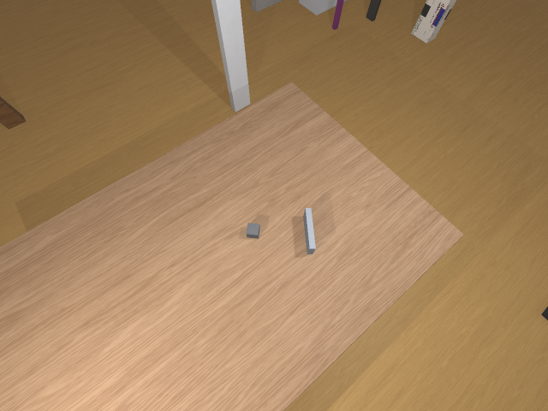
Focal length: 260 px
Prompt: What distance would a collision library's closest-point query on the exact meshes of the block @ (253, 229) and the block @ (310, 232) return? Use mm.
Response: 171mm

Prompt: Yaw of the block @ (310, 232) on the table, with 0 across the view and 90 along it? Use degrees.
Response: 87°

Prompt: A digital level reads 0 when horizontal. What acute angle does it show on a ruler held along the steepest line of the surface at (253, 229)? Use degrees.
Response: 0°

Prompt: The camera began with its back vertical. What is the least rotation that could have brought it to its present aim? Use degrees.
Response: 66°

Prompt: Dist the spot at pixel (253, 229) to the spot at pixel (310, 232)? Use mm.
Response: 207mm

